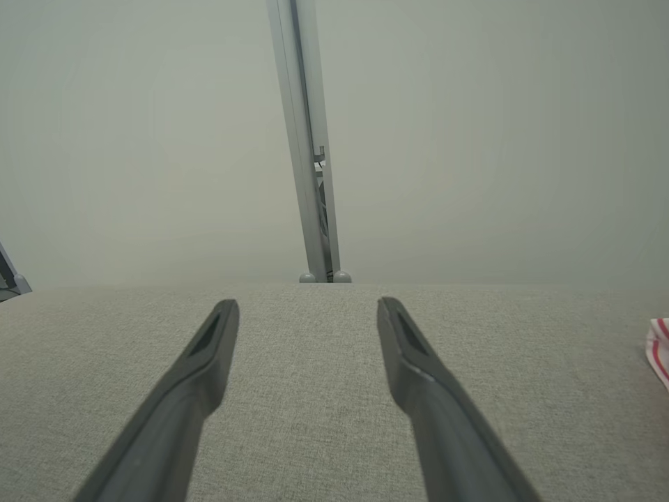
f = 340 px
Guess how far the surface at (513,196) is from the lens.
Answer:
24.7 in.
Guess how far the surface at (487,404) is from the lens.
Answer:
9.4 in.
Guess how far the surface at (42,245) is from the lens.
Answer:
34.6 in.
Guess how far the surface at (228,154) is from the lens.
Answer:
27.1 in.
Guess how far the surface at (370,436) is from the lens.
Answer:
8.6 in.
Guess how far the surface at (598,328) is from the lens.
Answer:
12.5 in.
